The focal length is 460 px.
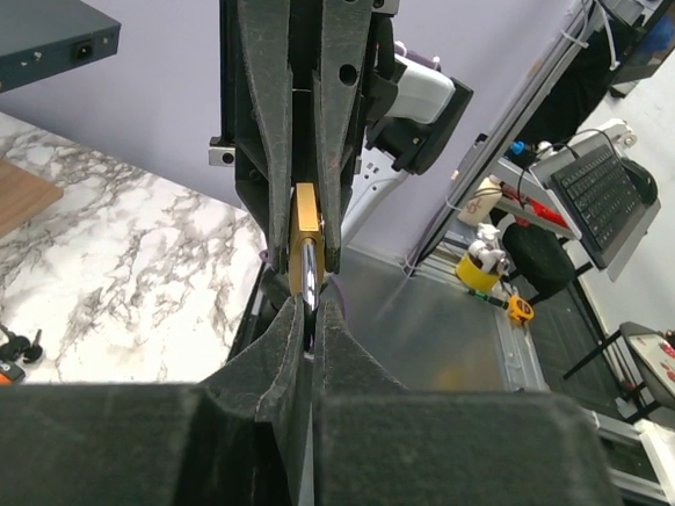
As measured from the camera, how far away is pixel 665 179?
253.8 centimetres

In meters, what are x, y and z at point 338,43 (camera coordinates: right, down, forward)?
(0.000, -0.086, 0.185)

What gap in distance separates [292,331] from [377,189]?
495mm

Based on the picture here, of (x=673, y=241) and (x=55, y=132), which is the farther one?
(x=673, y=241)

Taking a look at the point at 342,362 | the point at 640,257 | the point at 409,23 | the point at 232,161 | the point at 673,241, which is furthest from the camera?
the point at 640,257

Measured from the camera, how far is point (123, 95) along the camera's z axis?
0.824 m

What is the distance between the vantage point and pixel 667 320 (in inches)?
93.21

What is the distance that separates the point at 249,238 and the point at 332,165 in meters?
0.699

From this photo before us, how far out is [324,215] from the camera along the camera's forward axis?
17.3cm

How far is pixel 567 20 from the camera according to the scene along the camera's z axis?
0.664 metres

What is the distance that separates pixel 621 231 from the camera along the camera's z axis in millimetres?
694

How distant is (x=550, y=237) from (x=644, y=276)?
118.4cm

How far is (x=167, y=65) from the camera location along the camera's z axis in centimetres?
78.3

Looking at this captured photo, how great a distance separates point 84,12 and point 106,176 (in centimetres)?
32.3

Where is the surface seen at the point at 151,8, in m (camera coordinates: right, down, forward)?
(-0.303, -0.397, 0.728)

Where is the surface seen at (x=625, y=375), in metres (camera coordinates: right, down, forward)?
(1.453, 0.617, 2.286)

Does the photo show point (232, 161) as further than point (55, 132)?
No

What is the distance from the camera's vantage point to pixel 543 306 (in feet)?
8.653

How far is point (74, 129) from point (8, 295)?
1.363 feet

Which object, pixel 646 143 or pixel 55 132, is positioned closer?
pixel 55 132

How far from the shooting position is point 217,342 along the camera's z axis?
672 mm

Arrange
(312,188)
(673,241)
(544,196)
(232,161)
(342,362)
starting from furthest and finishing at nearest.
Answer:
(673,241)
(544,196)
(232,161)
(312,188)
(342,362)

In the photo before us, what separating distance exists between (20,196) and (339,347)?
787 mm
